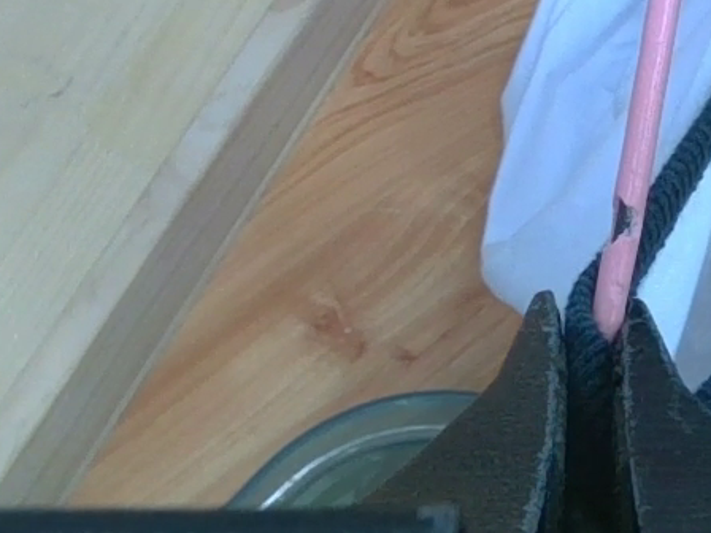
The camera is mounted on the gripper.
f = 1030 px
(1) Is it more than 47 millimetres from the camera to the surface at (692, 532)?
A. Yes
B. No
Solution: A.
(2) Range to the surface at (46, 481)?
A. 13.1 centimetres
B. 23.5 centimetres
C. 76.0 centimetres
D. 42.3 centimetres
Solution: D.
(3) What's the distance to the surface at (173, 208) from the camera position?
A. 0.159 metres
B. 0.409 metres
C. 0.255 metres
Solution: B.
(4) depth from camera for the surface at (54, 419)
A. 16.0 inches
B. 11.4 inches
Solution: A.
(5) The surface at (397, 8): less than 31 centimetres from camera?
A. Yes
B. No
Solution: B.
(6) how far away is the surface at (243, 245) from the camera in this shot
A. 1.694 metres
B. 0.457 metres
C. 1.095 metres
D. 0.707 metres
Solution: B.
